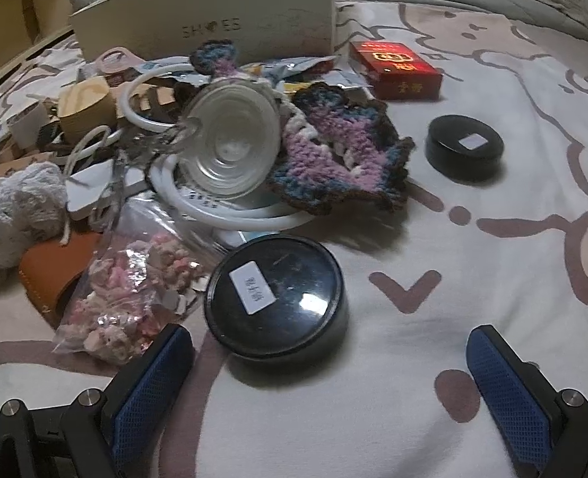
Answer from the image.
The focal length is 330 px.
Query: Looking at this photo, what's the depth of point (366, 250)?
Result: 13.3 centimetres
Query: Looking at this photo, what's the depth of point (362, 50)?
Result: 24.6 centimetres
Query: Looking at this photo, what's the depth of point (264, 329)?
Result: 9.7 centimetres
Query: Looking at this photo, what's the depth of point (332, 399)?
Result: 9.3 centimetres
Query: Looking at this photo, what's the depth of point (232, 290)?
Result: 10.8 centimetres
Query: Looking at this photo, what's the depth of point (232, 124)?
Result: 14.4 centimetres
